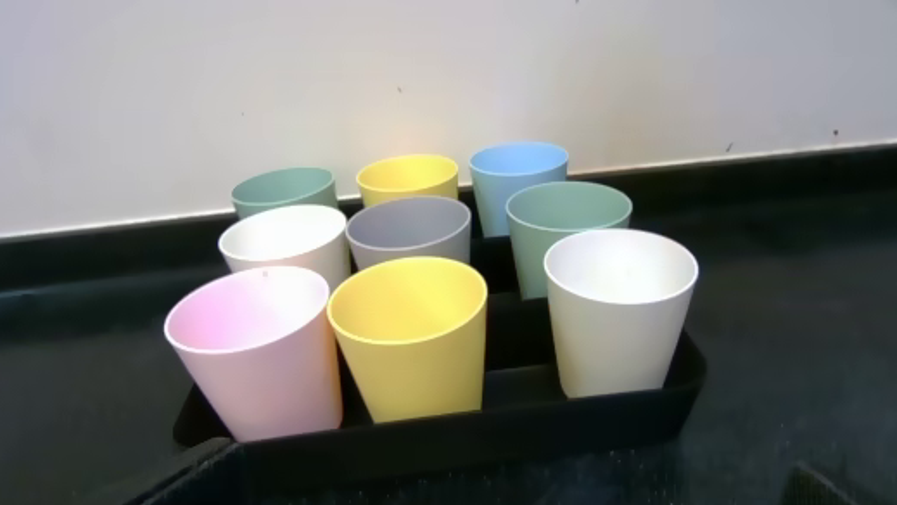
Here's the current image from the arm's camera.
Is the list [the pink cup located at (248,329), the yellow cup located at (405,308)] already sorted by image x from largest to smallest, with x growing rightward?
no
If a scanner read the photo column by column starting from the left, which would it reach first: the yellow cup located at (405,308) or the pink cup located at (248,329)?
the pink cup
